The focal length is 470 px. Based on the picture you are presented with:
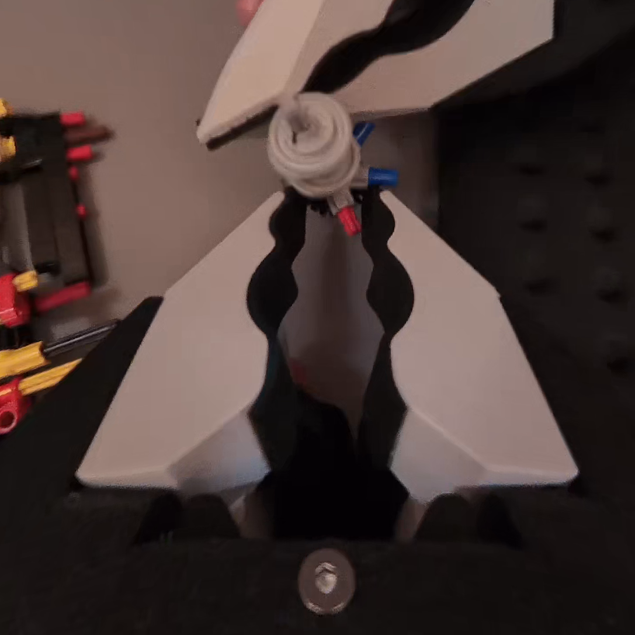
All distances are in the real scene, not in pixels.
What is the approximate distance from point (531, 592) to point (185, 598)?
0.036 meters

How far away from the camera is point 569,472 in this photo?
6.6 cm

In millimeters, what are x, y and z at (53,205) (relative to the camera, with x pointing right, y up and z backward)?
(-90, 40, -162)

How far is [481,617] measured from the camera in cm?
5.1

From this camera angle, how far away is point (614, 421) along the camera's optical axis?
0.238 ft

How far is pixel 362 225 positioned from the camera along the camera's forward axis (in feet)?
0.437

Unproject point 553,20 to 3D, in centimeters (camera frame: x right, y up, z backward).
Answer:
(6.6, 8.3, -11.7)

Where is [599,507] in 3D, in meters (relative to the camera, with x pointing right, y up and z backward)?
(0.037, -0.023, -0.063)

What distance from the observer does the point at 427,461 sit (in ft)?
0.233

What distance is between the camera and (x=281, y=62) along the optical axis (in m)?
0.100

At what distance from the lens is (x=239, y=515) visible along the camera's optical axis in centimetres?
14.9

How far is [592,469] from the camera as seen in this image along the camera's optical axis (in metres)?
0.067

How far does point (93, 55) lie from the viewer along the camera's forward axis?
186 millimetres
